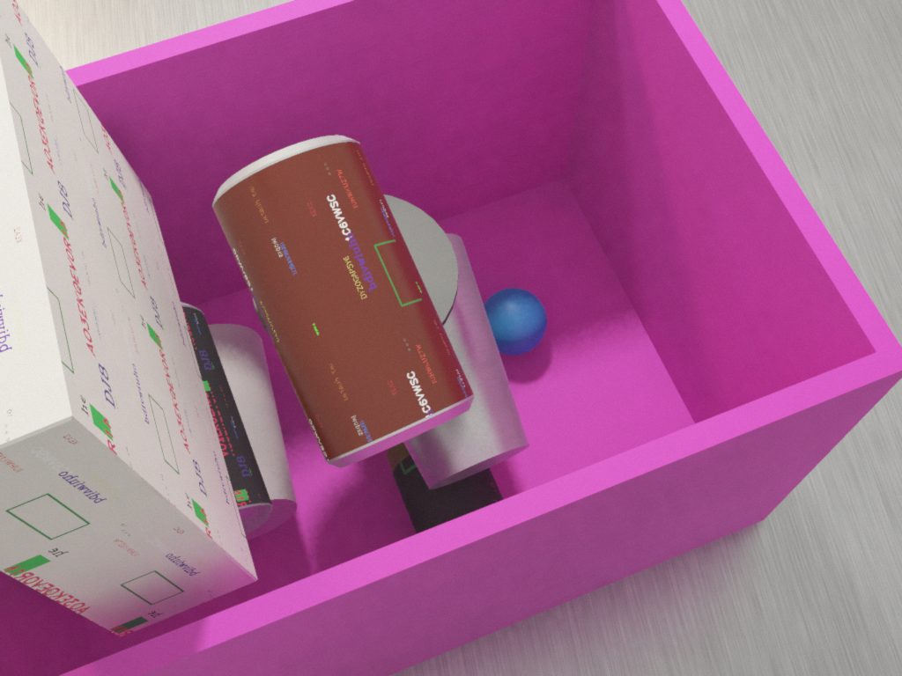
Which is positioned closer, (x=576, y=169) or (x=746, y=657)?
(x=746, y=657)

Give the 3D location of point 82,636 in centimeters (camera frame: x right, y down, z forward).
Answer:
(-19.5, 15.8, 57.4)

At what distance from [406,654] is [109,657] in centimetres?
20.1

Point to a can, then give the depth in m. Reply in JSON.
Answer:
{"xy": [341, 298], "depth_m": 0.411}

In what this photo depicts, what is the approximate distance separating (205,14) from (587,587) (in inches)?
18.83

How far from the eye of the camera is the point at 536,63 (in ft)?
1.92

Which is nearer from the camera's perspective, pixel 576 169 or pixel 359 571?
pixel 359 571

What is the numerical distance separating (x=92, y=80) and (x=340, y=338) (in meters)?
0.17

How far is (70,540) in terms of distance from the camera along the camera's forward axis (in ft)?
1.12

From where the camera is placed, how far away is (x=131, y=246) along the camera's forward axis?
43.8 centimetres

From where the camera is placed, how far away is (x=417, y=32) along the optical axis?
1.726 ft

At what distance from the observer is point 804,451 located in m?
0.48

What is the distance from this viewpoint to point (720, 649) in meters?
0.58

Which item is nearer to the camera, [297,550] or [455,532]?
[455,532]

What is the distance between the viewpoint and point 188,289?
0.65m

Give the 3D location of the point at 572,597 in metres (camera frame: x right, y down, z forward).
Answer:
(0.066, 0.140, 0.587)

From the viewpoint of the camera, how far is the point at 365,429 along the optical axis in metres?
0.41

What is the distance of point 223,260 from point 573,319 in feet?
0.70
